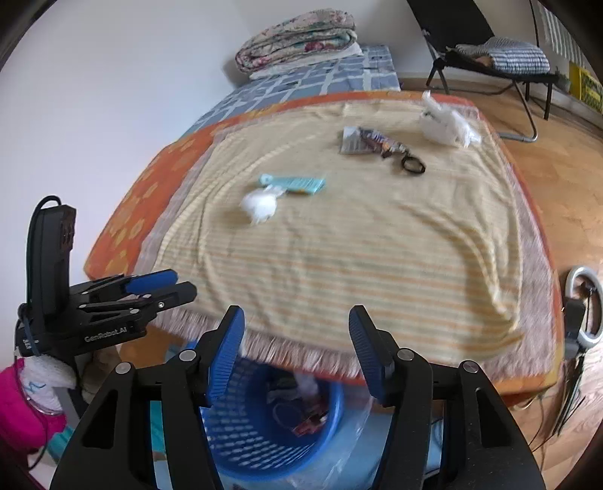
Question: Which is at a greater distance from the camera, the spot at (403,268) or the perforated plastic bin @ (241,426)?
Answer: perforated plastic bin @ (241,426)

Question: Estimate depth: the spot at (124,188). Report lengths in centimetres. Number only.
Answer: 74.9

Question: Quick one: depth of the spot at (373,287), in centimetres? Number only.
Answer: 21.8

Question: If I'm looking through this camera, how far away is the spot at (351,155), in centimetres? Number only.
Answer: 33.0

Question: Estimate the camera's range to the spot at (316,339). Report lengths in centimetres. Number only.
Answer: 20.8

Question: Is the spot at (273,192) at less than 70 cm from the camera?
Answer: yes

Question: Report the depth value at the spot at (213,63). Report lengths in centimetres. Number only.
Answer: 102.2

